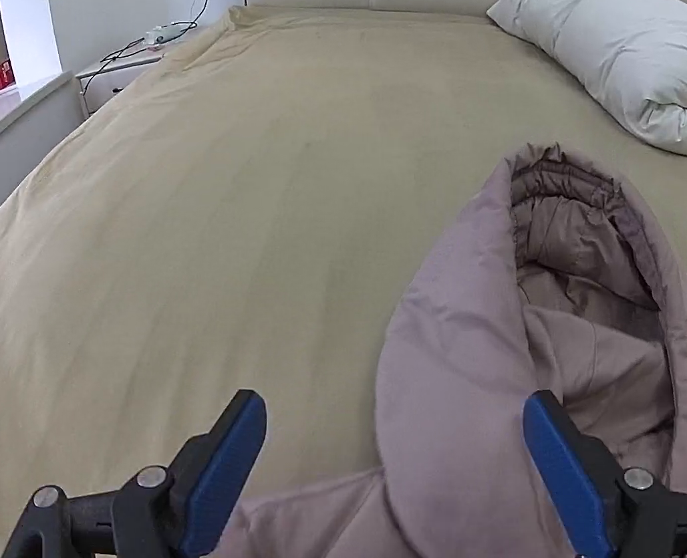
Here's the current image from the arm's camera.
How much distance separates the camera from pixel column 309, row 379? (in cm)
Looks like 23 cm.
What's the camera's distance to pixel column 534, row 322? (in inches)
Maybe 8 in.
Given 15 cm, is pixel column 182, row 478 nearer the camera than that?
Yes.
